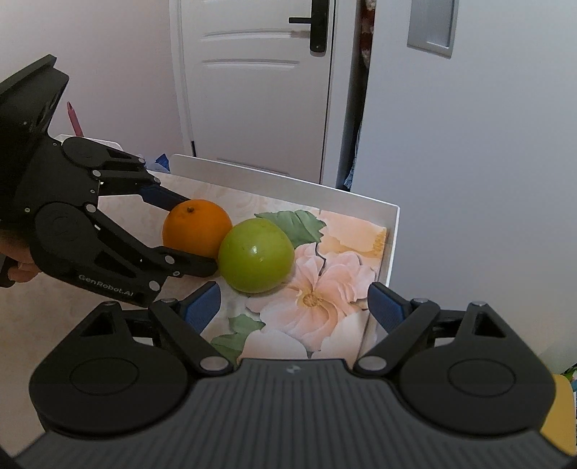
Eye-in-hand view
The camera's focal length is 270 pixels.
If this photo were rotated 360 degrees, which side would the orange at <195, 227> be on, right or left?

left

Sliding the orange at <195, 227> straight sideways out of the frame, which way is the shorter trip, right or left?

left

